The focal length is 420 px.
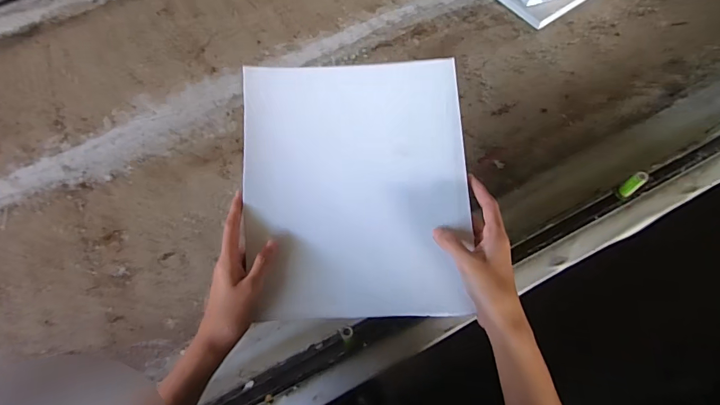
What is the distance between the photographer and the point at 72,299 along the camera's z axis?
0.534 metres

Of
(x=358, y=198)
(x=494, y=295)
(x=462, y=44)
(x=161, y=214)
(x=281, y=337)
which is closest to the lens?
(x=494, y=295)

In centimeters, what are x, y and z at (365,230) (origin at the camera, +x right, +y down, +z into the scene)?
(0.6, 2.9, 44.0)

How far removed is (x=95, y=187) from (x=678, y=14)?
939mm

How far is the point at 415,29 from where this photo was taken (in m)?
0.702

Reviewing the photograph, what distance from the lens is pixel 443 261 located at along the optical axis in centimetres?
41.9

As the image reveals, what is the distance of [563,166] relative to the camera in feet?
1.913

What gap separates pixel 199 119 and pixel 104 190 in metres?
0.167

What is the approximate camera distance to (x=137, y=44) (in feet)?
2.317

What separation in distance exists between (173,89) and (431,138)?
1.462 feet

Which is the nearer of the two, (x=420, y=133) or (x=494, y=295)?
(x=494, y=295)

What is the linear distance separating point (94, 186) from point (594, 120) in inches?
28.49

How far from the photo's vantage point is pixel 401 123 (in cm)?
45.4

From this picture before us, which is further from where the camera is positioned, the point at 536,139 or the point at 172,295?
the point at 536,139

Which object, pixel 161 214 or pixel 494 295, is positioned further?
pixel 161 214

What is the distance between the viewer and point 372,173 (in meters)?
0.449

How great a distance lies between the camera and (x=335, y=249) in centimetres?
43.6

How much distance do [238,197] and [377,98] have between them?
18.2cm

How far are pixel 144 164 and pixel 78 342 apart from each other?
9.87 inches

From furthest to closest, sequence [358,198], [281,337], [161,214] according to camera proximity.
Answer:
[161,214], [281,337], [358,198]

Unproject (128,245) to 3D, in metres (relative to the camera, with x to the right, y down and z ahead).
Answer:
(-0.311, 0.057, 0.565)

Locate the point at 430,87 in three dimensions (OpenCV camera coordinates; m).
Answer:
(0.077, -0.125, 0.458)

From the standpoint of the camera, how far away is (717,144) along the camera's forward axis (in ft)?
1.782
